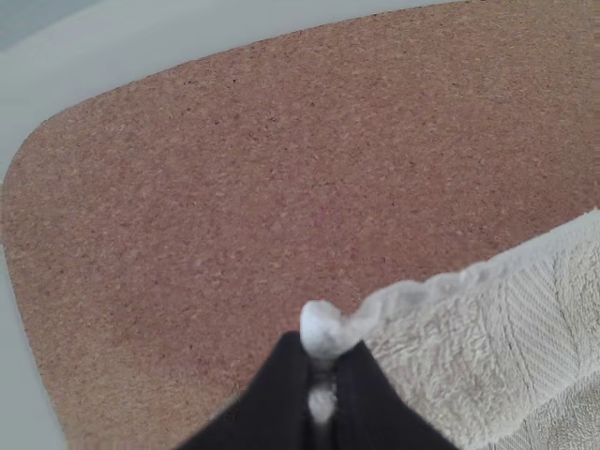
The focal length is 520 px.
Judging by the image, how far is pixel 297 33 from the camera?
183 millimetres

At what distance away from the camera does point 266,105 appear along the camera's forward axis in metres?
0.180

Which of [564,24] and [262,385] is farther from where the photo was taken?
[564,24]

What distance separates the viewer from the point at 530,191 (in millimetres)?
185

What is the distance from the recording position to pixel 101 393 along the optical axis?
0.556 feet

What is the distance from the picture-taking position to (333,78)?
0.182m

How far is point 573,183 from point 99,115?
0.188 metres

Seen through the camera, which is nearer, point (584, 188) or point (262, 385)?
point (262, 385)

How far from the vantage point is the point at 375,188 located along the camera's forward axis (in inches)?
7.10

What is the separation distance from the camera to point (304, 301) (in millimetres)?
176

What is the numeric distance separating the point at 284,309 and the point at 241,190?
0.044 m

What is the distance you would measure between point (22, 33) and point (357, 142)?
159 millimetres

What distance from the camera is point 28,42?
0.177 meters

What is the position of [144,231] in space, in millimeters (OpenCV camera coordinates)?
(-63, -1, 174)

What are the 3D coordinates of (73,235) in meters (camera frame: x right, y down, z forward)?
(-0.093, 0.001, 0.172)

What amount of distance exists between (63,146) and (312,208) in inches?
3.92

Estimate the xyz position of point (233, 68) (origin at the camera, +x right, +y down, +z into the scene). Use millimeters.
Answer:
(-33, -61, 180)

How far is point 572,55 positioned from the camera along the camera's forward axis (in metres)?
0.191

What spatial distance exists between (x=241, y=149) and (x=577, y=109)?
13.9 centimetres

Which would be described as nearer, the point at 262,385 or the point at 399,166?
the point at 262,385

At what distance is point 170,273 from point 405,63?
11.6 cm
